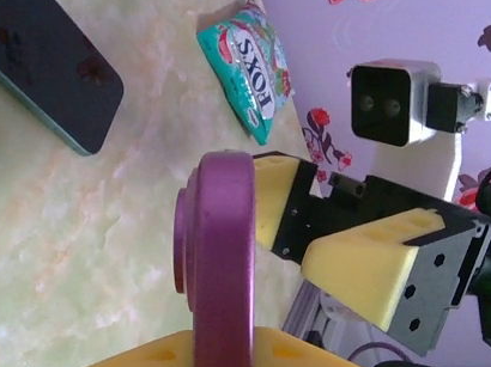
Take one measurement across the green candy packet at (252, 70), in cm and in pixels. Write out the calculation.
Real span ≈ 13.3 cm
Opposite edges: (223, 9), (274, 114)
Span in the image = √((274 - 223)² + (114 - 9)²) = 117 px
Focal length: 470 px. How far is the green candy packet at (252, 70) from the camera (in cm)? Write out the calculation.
Distance from the camera = focal length · real span / span in the image = 470 · 13.3 / 117 = 53.4 cm
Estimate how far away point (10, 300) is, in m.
0.241
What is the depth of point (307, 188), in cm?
28.5
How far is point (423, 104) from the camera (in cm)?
23.0
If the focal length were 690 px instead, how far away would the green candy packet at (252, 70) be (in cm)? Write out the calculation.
Distance from the camera = focal length · real span / span in the image = 690 · 13.3 / 117 = 78.4 cm
